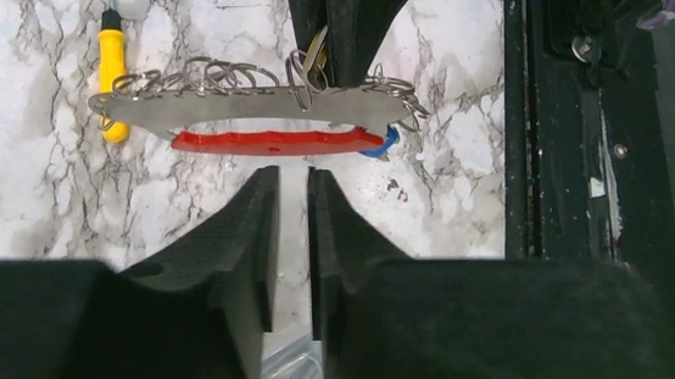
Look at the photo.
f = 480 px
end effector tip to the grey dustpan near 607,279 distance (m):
no grey dustpan in view
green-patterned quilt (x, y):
not found
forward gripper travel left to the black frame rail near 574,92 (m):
0.212
